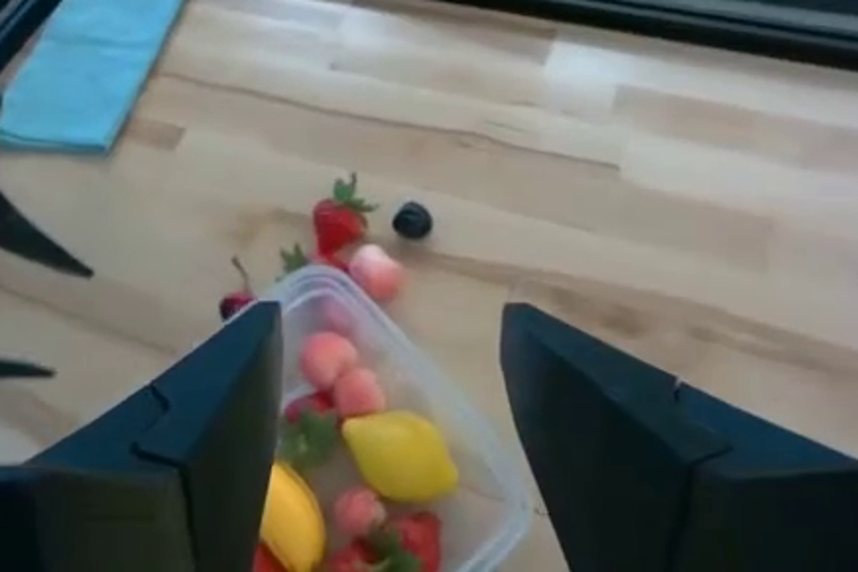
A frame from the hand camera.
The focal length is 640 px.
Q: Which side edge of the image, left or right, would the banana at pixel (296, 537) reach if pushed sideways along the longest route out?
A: right
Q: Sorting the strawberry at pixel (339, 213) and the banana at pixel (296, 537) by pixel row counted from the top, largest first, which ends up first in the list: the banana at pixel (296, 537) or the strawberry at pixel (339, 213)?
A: the banana
